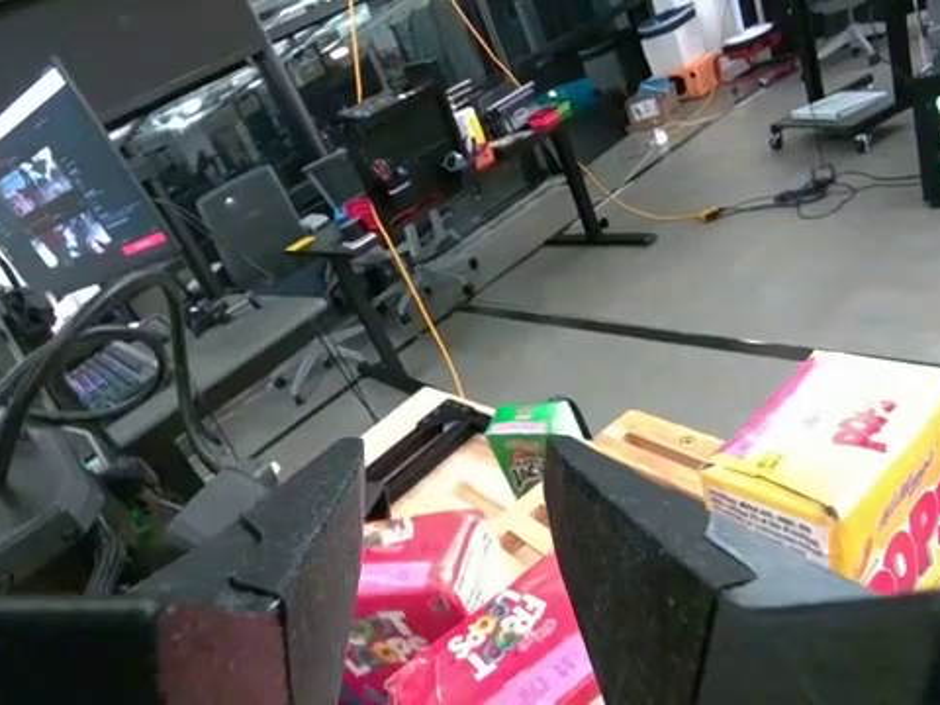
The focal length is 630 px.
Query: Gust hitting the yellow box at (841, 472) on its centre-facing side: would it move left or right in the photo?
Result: Right
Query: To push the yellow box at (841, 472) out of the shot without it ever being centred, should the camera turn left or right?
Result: Left
